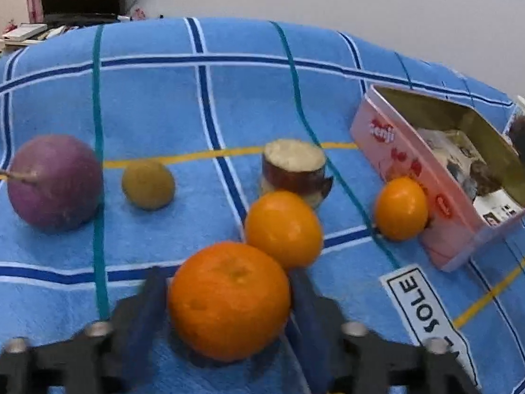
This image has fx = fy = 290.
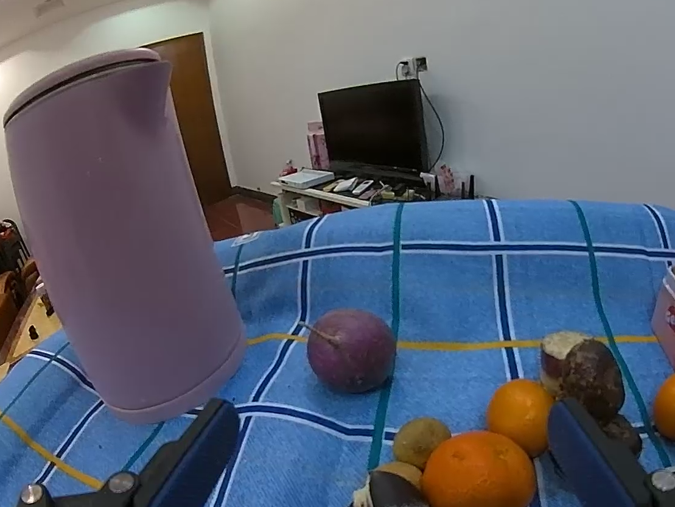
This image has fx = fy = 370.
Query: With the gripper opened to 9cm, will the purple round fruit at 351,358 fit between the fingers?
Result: Yes
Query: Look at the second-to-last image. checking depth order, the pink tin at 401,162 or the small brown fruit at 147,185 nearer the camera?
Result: small brown fruit
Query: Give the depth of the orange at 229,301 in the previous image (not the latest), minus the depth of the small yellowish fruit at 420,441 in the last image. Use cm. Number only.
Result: -6.9
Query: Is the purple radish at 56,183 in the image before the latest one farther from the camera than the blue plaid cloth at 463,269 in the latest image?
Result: No
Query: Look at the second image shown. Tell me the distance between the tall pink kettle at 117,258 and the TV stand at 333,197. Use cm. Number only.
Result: 170.3
